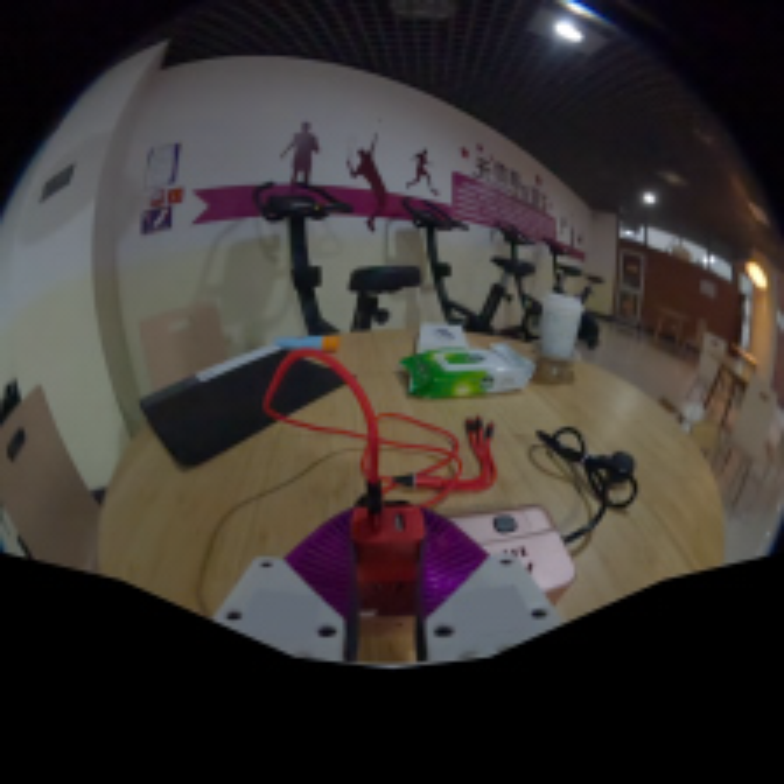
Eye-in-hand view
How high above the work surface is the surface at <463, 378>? 2.8 cm
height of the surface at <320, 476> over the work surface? 0.0 cm
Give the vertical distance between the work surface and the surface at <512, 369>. 3.9 cm
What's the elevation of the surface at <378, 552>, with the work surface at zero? 8.0 cm
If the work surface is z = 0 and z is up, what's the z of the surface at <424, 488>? 0.0 cm
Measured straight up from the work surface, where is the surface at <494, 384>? 1.9 cm
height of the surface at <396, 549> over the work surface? 8.2 cm
